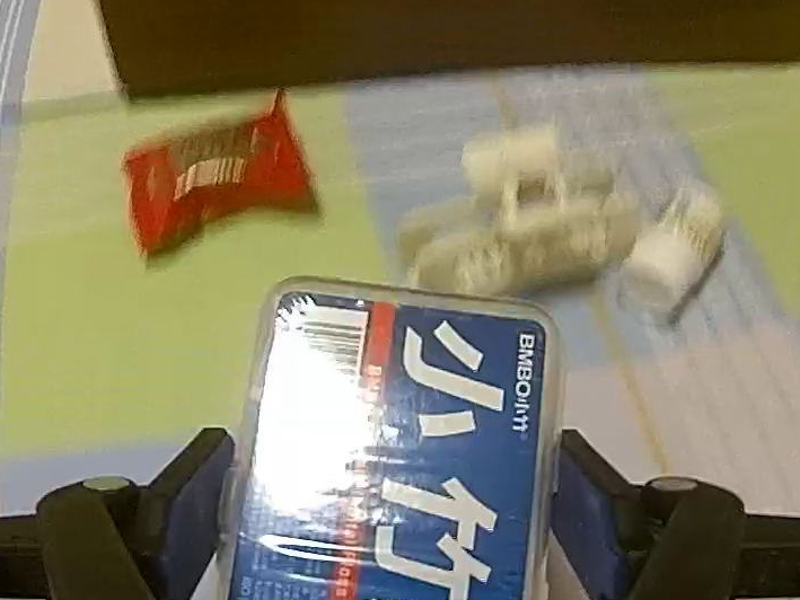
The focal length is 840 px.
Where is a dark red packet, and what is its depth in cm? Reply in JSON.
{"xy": [192, 179], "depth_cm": 30.4}
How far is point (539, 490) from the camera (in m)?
0.131
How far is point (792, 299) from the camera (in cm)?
30.2
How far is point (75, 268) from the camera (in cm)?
30.5
